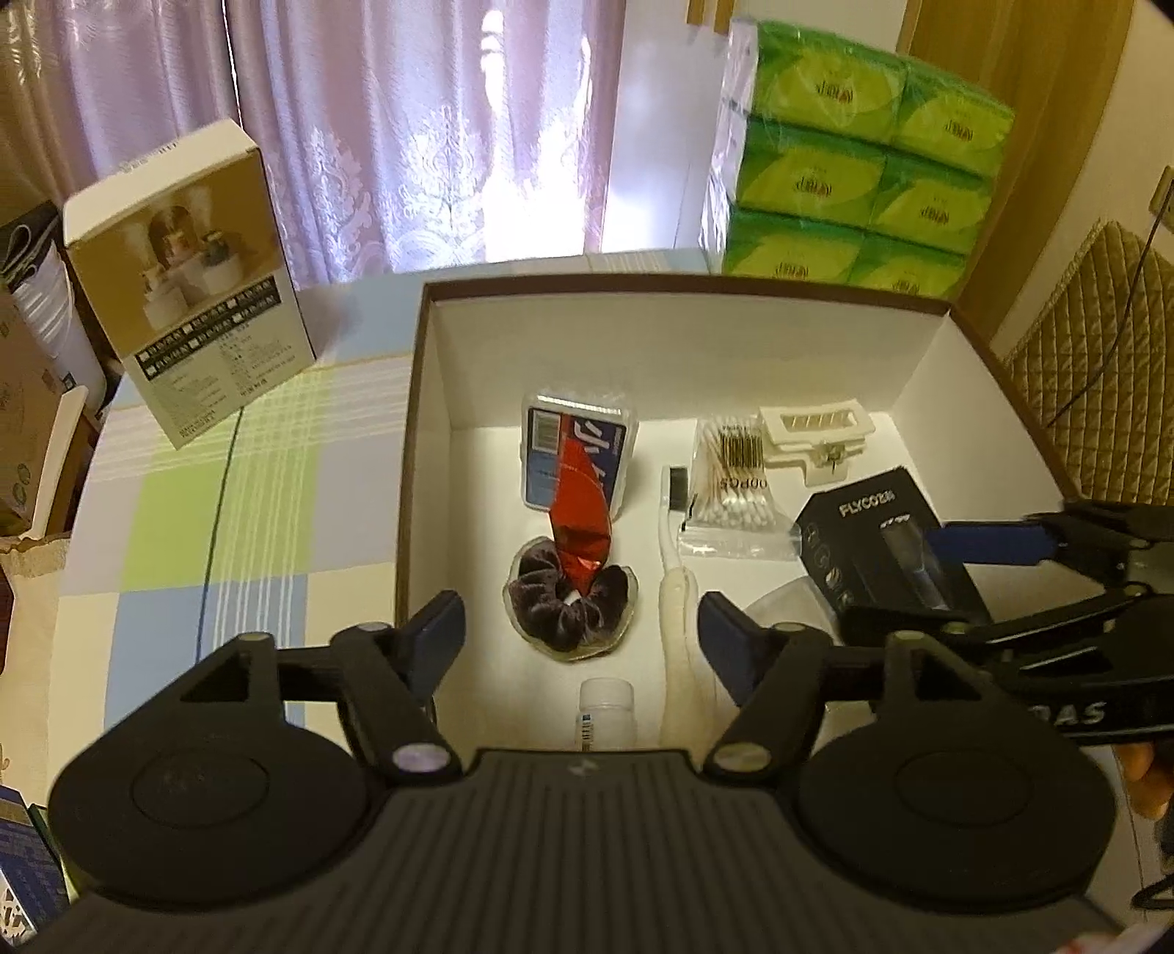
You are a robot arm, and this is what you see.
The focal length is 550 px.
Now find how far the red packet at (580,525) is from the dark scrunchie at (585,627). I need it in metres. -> 0.050 m
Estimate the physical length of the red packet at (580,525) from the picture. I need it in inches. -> 3.0 in
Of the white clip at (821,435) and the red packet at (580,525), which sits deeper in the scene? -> the white clip
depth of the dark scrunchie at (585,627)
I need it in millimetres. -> 249 mm
